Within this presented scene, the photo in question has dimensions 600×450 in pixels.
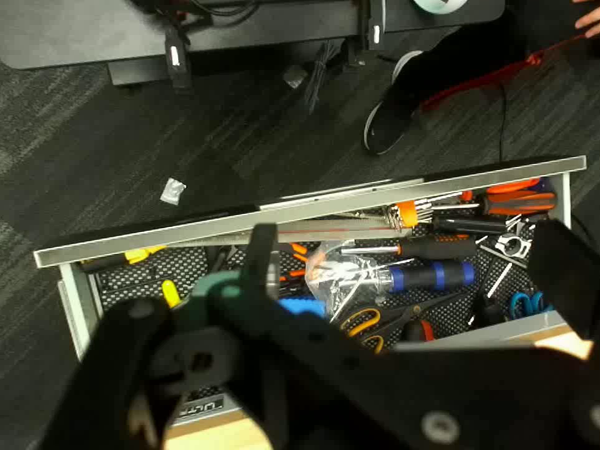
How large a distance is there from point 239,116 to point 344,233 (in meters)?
0.870

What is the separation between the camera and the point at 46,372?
1.466 metres

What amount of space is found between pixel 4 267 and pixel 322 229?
45.38 inches

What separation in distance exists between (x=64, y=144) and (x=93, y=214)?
216 mm

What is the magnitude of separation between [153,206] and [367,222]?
92.2 centimetres

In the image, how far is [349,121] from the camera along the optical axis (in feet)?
4.890

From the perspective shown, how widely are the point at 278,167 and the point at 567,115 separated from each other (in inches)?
44.53

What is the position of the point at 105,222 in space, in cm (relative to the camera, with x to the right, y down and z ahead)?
(-57.5, -0.6, 142.8)

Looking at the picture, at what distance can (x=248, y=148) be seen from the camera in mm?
1459

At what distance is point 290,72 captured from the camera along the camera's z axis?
1452 mm

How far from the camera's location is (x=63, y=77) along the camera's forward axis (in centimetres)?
136.6

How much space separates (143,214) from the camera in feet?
4.719

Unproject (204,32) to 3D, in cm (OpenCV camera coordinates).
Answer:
(-12.6, -25.5, 62.4)

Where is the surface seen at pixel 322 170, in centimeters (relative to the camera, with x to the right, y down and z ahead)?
(7.6, -17.6, 149.5)

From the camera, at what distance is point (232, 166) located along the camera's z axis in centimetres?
145.8

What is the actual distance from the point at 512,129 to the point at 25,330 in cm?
175.4

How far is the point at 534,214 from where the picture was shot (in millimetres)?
744

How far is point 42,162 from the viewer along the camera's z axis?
1.388 m
